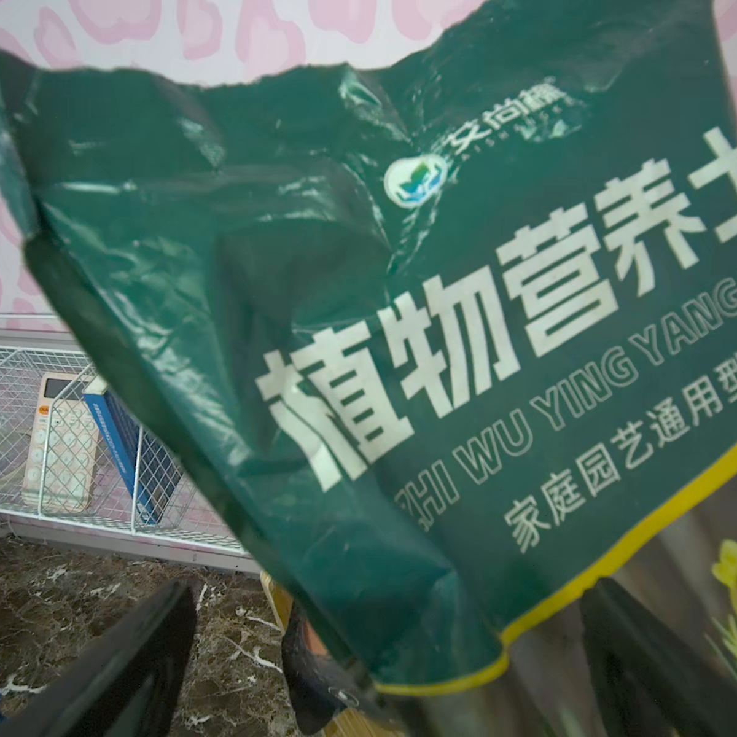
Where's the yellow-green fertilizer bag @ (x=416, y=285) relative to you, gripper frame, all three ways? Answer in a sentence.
To land the fingertips on the yellow-green fertilizer bag, translate the gripper 0.3 inches to the right, 2.3 inches up and 1.6 inches forward.
